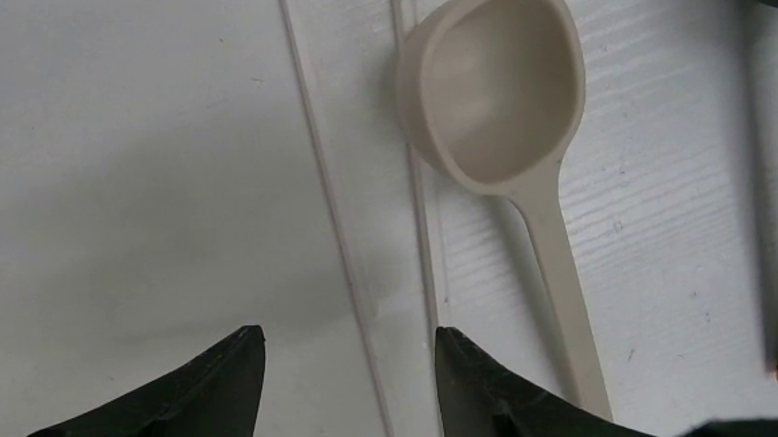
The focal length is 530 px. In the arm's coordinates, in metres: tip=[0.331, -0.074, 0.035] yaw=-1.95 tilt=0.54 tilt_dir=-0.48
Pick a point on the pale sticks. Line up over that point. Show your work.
Pale sticks: at (341, 246)
Spot straight below the gripper: (343, 305)
Gap right in the image ~ 0.000 m
Gap up in the image ~ 0.019 m
Image right, in the arm's axes = (cos(yaw), sin(yaw)) = (cos(-1.95), sin(-1.95)) = (-0.370, -0.929)
Image up, in the arm's axes = (-sin(yaw), cos(yaw)) = (0.929, -0.370)
Move = gap right * image right + gap up * image up = 0.000 * (-0.370, -0.929) + 0.019 * (0.929, -0.370) = (0.018, -0.007) m
Goal = tip + move = (0.331, -0.074) + (0.018, -0.007) = (0.349, -0.081) m
Length of the move = sqrt(0.018**2 + (-0.007)**2) = 0.019 m
Already lined up (within 0.02 m)? 0.019 < 0.02, so yes
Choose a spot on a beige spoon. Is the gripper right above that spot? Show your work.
Beige spoon: at (496, 85)
Spot straight below the gripper: (343, 305)
Gap right in the image ~ 0.043 m
Gap up in the image ~ 0.067 m
Image right, in the arm's axes = (cos(yaw), sin(yaw)) = (cos(-1.95), sin(-1.95)) = (-0.370, -0.929)
Image up, in the arm's axes = (-sin(yaw), cos(yaw)) = (0.929, -0.370)
Move = gap right * image right + gap up * image up = 0.043 * (-0.370, -0.929) + 0.067 * (0.929, -0.370) = (0.046, -0.065) m
Goal = tip + move = (0.331, -0.074) + (0.046, -0.065) = (0.377, -0.139) m
Length of the move = sqrt(0.046**2 + (-0.065)**2) = 0.080 m
Lined up (within 0.02 m)? 0.080 >= 0.02, so no
